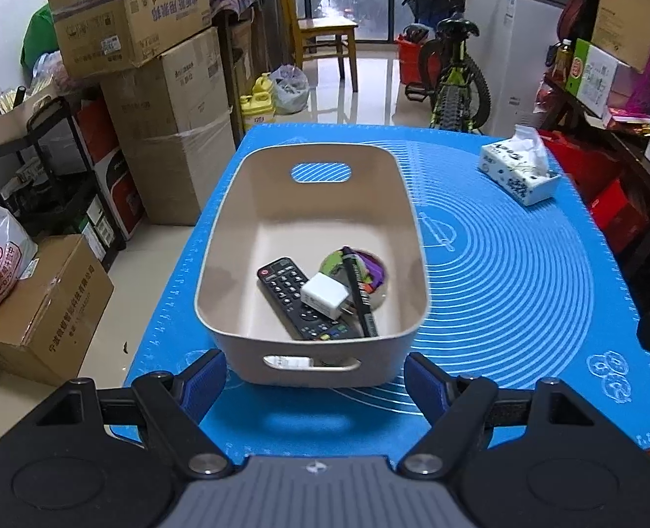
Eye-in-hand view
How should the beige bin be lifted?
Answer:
Grip it by the cut-out handles and keep it level so the contents don't slide.
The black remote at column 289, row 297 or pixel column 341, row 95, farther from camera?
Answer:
pixel column 341, row 95
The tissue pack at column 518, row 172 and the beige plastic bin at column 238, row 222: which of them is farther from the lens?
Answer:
the tissue pack
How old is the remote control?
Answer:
Can't tell from the photo
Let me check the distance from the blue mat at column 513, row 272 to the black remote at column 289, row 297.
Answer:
around 307 millimeters
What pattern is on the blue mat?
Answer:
White concentric curved lines
